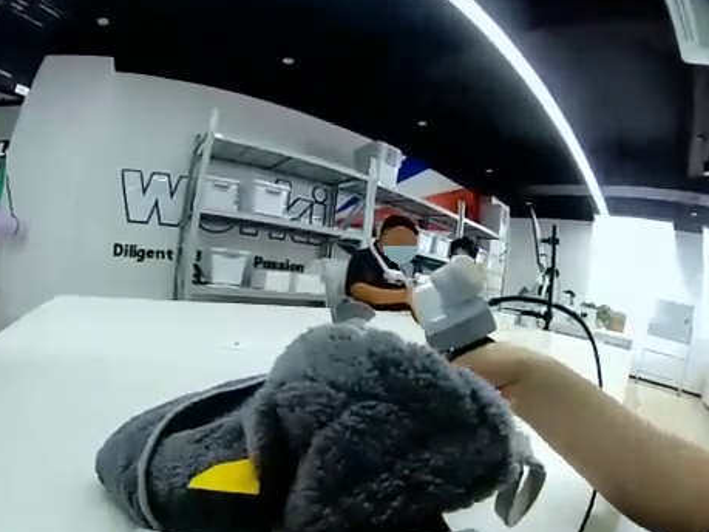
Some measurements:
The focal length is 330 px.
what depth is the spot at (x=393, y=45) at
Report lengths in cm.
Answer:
219.3 cm
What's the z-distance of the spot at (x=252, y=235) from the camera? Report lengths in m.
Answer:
2.884 m
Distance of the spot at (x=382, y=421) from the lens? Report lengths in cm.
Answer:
7.3 cm
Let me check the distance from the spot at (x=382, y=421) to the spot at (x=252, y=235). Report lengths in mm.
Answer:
2980 mm
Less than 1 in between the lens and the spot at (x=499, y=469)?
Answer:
no
